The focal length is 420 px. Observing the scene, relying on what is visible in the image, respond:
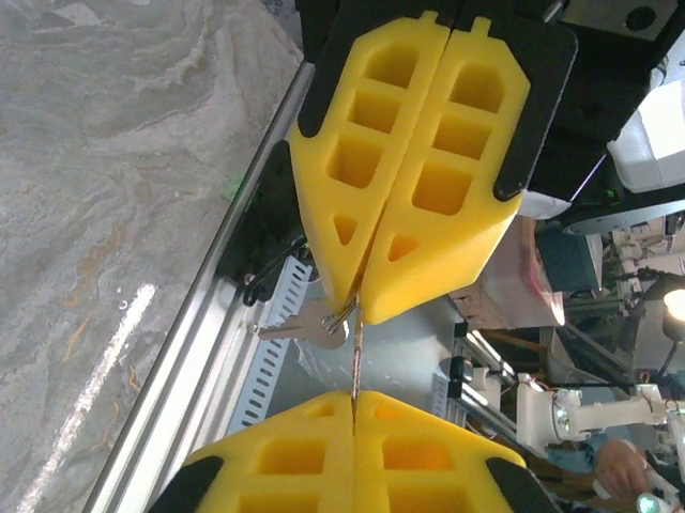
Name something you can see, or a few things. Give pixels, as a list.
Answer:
- key (356, 358)
- small ring (345, 312)

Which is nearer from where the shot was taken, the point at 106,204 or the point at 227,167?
the point at 106,204

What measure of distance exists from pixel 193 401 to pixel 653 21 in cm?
39.9

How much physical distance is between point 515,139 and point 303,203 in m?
0.045

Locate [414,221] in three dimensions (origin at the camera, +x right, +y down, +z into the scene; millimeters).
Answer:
(13, -7, 84)

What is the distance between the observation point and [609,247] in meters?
3.339

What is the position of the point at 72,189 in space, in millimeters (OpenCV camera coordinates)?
(-221, -54, 333)

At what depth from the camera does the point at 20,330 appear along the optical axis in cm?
29.1

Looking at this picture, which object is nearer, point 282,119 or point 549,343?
point 282,119

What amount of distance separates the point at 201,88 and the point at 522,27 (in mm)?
432

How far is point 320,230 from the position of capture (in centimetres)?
8.6

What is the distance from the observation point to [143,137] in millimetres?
389

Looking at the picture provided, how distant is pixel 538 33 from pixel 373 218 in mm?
52

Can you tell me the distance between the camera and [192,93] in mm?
440

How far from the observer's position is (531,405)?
35.64 inches

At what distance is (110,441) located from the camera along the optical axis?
0.322 meters

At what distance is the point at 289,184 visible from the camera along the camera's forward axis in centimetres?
47.6

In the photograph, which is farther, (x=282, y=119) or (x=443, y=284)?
(x=282, y=119)
